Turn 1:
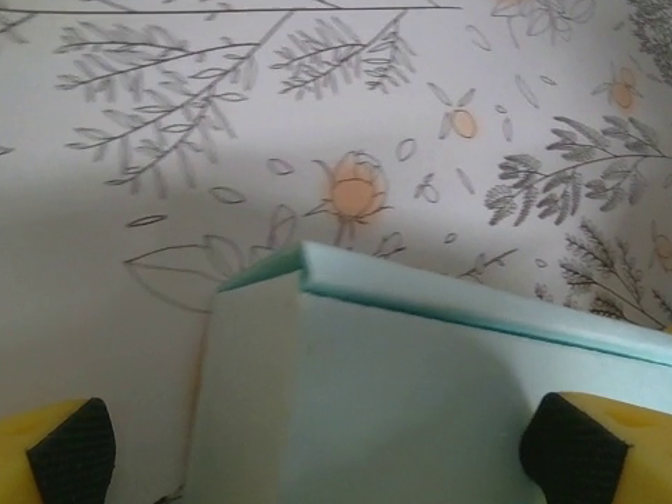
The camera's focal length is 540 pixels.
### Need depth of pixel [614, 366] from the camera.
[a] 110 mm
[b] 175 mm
[a] 110 mm

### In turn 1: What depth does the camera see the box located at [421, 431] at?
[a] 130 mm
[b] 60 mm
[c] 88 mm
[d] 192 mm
[c] 88 mm

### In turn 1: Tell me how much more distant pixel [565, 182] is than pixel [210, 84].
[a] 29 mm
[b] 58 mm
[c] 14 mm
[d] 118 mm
[b] 58 mm

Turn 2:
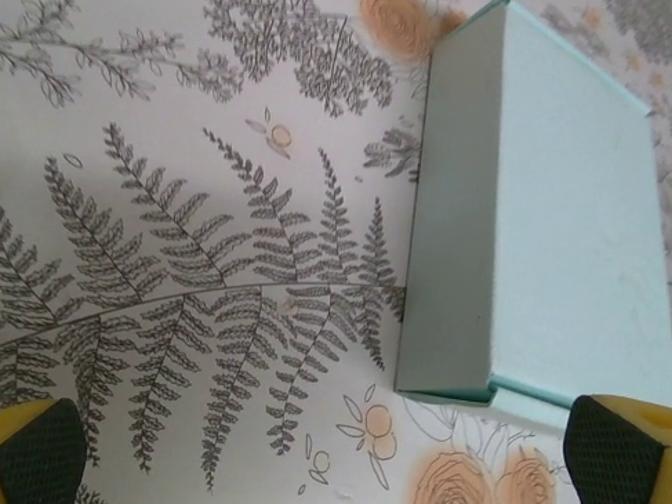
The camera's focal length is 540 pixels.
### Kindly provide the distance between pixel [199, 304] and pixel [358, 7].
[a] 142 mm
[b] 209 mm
[a] 142 mm

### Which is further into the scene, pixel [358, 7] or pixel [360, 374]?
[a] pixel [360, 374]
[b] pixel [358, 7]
[b] pixel [358, 7]

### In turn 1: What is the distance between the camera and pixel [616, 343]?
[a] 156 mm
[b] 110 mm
[b] 110 mm

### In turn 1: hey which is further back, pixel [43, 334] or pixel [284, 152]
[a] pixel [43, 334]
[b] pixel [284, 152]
[b] pixel [284, 152]

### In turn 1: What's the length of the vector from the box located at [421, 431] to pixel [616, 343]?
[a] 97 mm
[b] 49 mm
[b] 49 mm

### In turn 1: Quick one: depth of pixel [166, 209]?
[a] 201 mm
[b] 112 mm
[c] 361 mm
[b] 112 mm

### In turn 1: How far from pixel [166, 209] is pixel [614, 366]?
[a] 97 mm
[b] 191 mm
[a] 97 mm

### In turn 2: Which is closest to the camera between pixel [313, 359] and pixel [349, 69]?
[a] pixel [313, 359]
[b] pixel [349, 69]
[a] pixel [313, 359]

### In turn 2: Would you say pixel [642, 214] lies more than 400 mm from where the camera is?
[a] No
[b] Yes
[a] No

